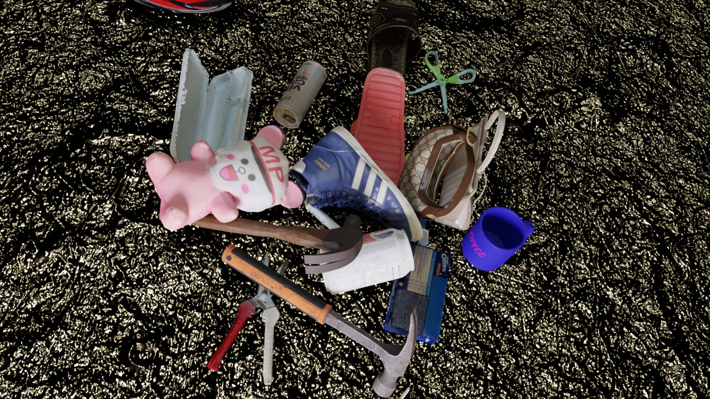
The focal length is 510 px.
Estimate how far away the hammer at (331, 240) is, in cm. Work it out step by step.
Edges: (192, 224), (361, 224)
Real span parallel to the image plane ≈ 25.3 cm
Span in pixels = 361 - 192 = 169 px
Distance = focal length · real span / span in pixels = 510 · 25.3 / 169 = 76.3 cm
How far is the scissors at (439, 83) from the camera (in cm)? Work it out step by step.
Edges: (425, 54), (475, 78)
Real span parallel to the image plane ≈ 11.5 cm
Span in pixels = √((475 - 425)² + (78 - 54)²) = 55 px
Distance = focal length · real span / span in pixels = 510 · 11.5 / 55 = 106.6 cm
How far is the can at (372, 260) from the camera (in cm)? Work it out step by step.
Edges: (321, 274), (412, 251)
Real span parallel to the image plane ≈ 14.3 cm
Span in pixels = √((412 - 321)² + (274 - 251)²) = 94 px
Distance = focal length · real span / span in pixels = 510 · 14.3 / 94 = 77.6 cm
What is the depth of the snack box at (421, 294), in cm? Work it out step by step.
Edges: (426, 247), (406, 335)
Real span parallel to the image plane ≈ 14.5 cm
Span in pixels = √((426 - 406)² + (335 - 247)²) = 90 px
Distance = focal length · real span / span in pixels = 510 · 14.5 / 90 = 82.2 cm
